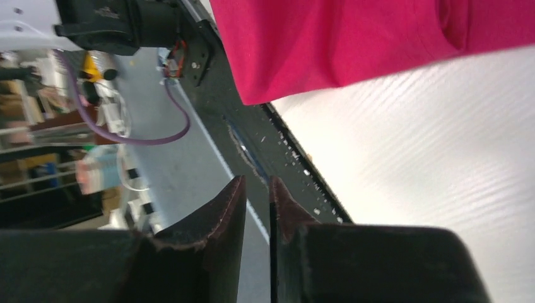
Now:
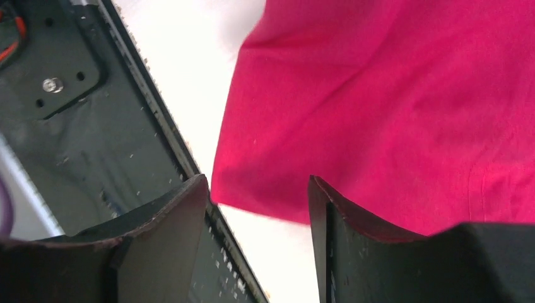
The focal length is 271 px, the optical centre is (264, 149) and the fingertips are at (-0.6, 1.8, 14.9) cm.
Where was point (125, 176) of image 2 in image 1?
[231, 103]
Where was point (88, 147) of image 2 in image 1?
[214, 92]
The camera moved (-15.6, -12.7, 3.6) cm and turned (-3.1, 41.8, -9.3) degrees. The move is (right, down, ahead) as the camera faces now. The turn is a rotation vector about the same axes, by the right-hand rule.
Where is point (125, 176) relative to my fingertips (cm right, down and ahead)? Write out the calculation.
In image 1: (231, 103)
Lens distortion: small
Without the rotation = (231, 103) rotated by (3.1, -41.8, 9.3) degrees = (-30, 31)
Disparity in x = -30 - 125 = -155 px
Pixels from centre = -30 - 264 = -294 px
Depth = (focal length · move right - pixels from centre · move ahead) / disparity = (271 · (-15.6) - (-294) · 3.6) / (-155) = (-4227.6 - (-1058.4)) / (-155) = -3169.2 / (-155) = 20.4 cm
Right of the camera = (x - centre x) · depth / focal length = (125 - 264) · 20.4 / 271 = -10.5 cm
Down from the camera = (y - centre y) · depth / focal length = (176 - 149) · 20.4 / 271 = 2.0 cm
Offset = (right, down, depth) - fingertips = (-10.5, 2.0, 20.4) - (-0.6, 1.8, 14.9) = (-9.9, 0.2, 5.5) cm
Between the fingers? no
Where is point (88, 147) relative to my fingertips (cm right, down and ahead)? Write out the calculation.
In image 1: (214, 92)
Lens distortion: small
Without the rotation = (214, 92) rotated by (3.1, -41.8, 9.3) degrees = (-66, 3)
Disparity in x = -66 - 88 = -154 px
Pixels from centre = -66 - 264 = -330 px
Depth = (focal length · move right - pixels from centre · move ahead) / disparity = (271 · (-15.6) - (-330) · 3.6) / (-154) = (-4227.6 - (-1188)) / (-154) = -3039.6 / (-154) = 19.7 cm
Right of the camera = (x - centre x) · depth / focal length = (88 - 264) · 19.7 / 271 = -12.8 cm
Down from the camera = (y - centre y) · depth / focal length = (147 - 149) · 19.7 / 271 = -0.1 cm
Offset = (right, down, depth) - fingertips = (-12.8, -0.1, 19.7) - (-0.6, 1.8, 14.9) = (-12.2, -1.9, 4.8) cm
Between the fingers? no
